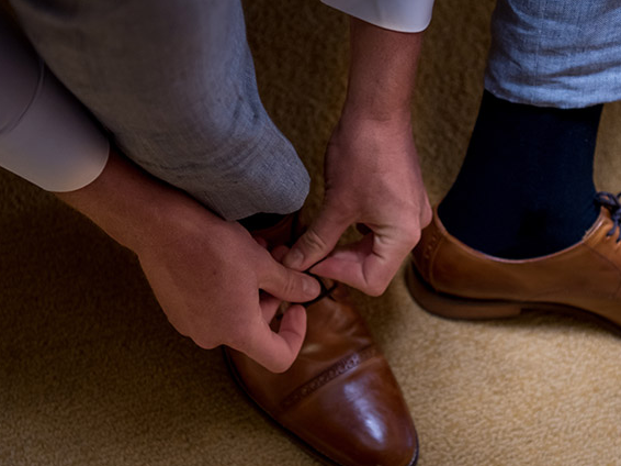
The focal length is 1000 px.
Find the real distance, not the image one, between the shoe sole located at (517, 308) and the navy dress sock located at (524, 180). Tell me briefly. roughly 123 mm
Roughly how far is the brown leather dress shoe located at (616, 280) from pixel (327, 24) in the actual scene? Tell me briefly. Best guess: 335 mm.
How far is pixel (174, 234) located from pixel (34, 226)? Tell me briefly. Roughly 280 mm.
